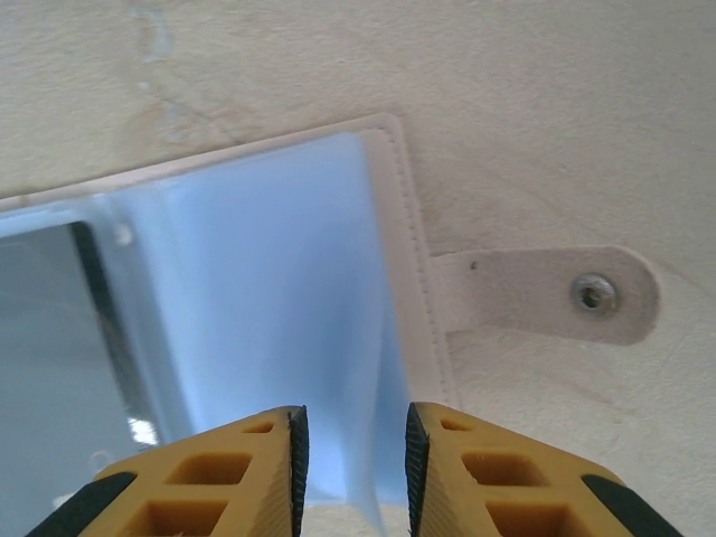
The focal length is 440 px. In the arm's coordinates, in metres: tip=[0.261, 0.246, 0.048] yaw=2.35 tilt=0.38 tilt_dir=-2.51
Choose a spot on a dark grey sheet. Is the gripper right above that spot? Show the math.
Dark grey sheet: at (52, 337)
Where the gripper would land: (353, 380)
Error right in the image ≈ -0.079 m
Error up in the image ≈ 0.014 m
Image right, in the arm's axes = (cos(yaw), sin(yaw)) = (cos(2.35), sin(2.35)) = (-0.703, 0.711)
Image up, in the arm's axes = (-sin(yaw), cos(yaw)) = (-0.711, -0.703)
Move = error right * image right + error up * image up = -0.079 * (-0.703, 0.711) + 0.014 * (-0.711, -0.703) = (0.046, -0.066) m
New position = tip + move = (0.261, 0.246) + (0.046, -0.066) = (0.307, 0.180) m
Distance to move = sqrt(0.046^2 + (-0.066)^2) = 0.080 m
Lined up (within 0.02 m)? 0.080 >= 0.02, so no
